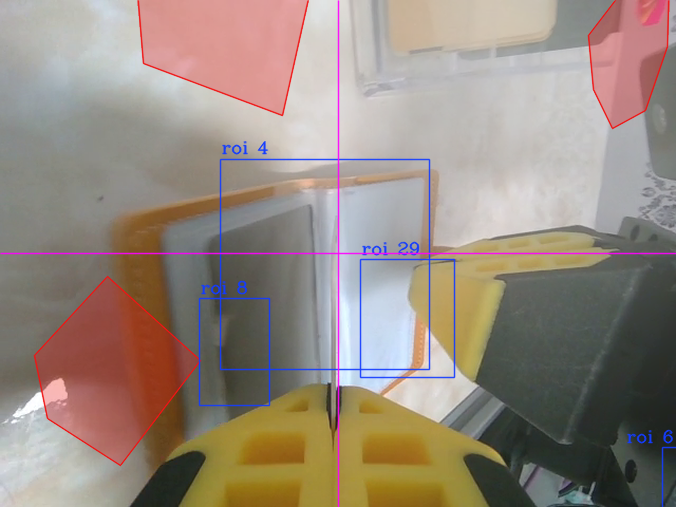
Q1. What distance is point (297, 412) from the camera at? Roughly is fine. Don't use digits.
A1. Eight centimetres

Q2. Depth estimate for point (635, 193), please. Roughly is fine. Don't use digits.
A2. Fifty-six centimetres

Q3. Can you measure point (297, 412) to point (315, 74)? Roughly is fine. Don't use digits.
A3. Eleven centimetres

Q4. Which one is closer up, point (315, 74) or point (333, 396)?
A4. Point (333, 396)

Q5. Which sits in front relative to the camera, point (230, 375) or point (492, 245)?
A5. Point (230, 375)

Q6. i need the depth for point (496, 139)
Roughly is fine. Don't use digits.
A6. Twenty-six centimetres

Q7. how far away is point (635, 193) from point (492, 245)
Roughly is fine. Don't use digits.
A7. Fifty-four centimetres

